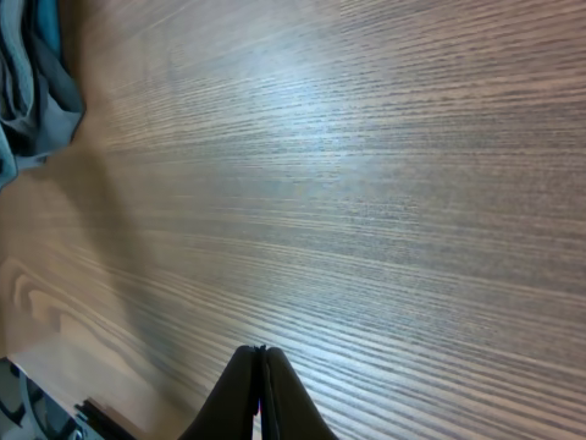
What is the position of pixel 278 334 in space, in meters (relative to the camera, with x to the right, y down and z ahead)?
(-0.011, 0.085, 0.296)

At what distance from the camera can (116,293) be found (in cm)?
44.3

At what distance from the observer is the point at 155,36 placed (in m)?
0.333

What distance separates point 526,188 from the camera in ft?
0.621

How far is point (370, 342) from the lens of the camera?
0.250m

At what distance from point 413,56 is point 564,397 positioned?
0.586 feet

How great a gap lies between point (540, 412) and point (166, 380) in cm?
33.3

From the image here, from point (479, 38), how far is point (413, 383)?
0.611 ft

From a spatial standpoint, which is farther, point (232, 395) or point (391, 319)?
point (391, 319)

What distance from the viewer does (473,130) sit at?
198 millimetres

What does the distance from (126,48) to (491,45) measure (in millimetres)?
313

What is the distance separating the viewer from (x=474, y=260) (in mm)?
207

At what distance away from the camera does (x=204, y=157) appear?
0.317 meters

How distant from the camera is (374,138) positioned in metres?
0.229

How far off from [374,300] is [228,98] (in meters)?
0.175

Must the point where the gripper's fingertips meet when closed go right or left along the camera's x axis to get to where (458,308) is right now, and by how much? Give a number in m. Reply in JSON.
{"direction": "right", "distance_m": 0.095}

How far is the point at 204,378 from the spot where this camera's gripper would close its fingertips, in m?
0.300

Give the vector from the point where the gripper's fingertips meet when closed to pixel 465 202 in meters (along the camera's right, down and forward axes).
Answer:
(0.094, -0.043, 0.111)

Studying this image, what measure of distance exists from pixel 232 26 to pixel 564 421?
0.981 feet

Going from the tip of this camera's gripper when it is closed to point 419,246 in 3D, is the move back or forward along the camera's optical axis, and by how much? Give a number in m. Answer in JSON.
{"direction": "forward", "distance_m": 0.128}

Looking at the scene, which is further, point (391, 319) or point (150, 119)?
point (150, 119)

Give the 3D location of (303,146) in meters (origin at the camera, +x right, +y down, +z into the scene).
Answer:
(0.006, -0.048, 0.258)

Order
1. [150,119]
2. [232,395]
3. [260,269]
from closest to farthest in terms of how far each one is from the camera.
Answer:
[232,395]
[260,269]
[150,119]

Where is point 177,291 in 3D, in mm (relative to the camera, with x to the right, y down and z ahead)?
(-110, 68, 368)

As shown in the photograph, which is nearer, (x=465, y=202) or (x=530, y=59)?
(x=530, y=59)

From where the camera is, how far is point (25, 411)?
1.442 meters

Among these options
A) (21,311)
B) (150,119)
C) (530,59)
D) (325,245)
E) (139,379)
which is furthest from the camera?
(21,311)
